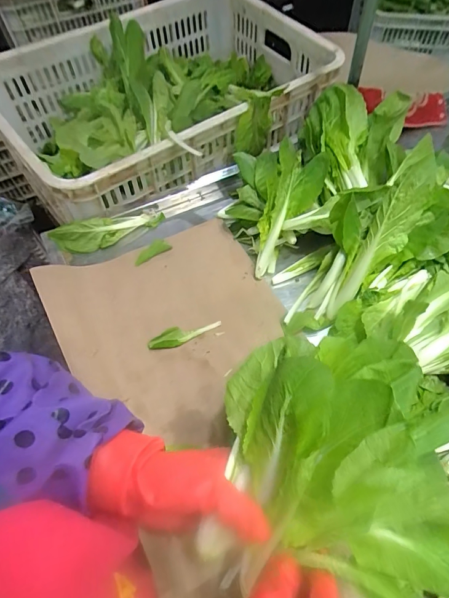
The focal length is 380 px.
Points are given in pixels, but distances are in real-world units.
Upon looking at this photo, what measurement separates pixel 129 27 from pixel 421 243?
65.0 centimetres

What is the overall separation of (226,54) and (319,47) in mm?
335

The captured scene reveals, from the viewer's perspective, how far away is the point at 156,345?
1.591ft

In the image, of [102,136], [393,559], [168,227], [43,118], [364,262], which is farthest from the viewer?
[43,118]

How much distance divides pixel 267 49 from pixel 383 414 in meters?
0.898

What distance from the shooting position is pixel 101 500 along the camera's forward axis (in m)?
0.272

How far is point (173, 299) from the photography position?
1.750ft

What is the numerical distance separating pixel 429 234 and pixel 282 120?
0.411 metres

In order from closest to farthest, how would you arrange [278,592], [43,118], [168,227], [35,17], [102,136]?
[278,592]
[168,227]
[102,136]
[43,118]
[35,17]

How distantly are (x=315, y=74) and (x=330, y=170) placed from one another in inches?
10.64

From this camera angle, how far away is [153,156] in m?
0.628

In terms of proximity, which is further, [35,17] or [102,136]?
[35,17]

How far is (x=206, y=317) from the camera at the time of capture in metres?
0.511

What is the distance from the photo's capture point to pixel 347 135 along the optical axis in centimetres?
57.2

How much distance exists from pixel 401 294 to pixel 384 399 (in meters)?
0.274

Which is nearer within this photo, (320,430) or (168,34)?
(320,430)

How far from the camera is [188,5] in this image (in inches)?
34.40

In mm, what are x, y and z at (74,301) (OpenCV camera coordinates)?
(-196, 8, 511)

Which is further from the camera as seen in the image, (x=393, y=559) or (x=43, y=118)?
(x=43, y=118)

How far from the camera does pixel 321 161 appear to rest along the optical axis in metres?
0.523

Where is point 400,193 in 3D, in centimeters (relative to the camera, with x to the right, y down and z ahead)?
(20.5, -11.8, 43.9)

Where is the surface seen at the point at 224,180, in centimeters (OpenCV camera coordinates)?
(0.4, -18.9, 65.0)

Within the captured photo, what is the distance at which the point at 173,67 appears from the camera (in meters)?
0.862
